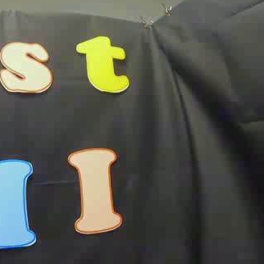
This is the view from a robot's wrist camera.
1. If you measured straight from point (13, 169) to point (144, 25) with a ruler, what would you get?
About 93.6 centimeters apart.
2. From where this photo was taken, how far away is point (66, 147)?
Somewhere near 75.1 centimeters.
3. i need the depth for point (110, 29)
I'd say 103.4 centimeters.
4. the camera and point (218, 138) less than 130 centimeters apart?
Yes.
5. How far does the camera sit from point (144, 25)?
I'd say 114.0 centimeters.
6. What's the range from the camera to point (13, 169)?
I'd estimate 65.1 centimeters.
